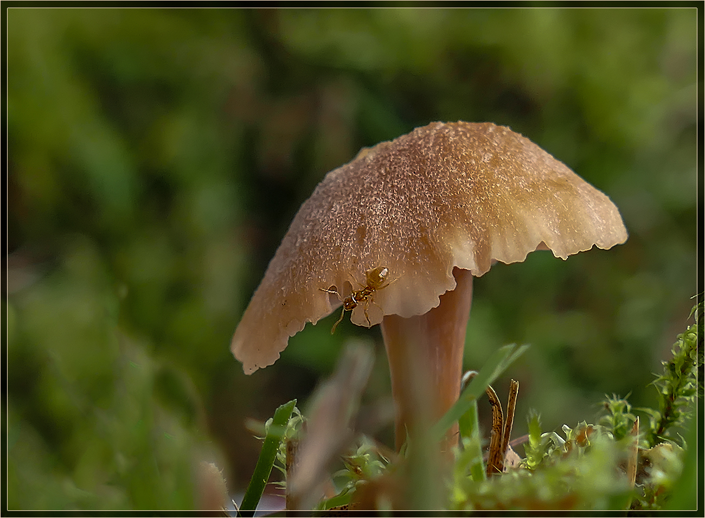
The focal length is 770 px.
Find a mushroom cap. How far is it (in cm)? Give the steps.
Location: (420, 228)
Opposite edges: (242, 315), (572, 172)
Apparent size = sqrt((572 - 242)**2 + (315 - 172)**2) = 360 px
True size ~ 2.8 cm
Depth = focal length * true size / apparent size = 770 * 2.8 / 360 = 6.0 cm
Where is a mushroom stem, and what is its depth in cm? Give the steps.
Location: (429, 360)
Opposite edges: (397, 449), (454, 268)
Apparent size = sqrt((454 - 397)**2 + (449 - 268)**2) = 190 px
True size ~ 1.6 cm
Depth = focal length * true size / apparent size = 770 * 1.6 / 190 = 6.5 cm
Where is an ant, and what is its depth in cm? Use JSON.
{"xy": [362, 294], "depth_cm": 5.7}
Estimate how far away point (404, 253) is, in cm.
5.7
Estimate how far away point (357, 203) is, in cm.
6.0
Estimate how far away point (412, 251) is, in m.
0.057
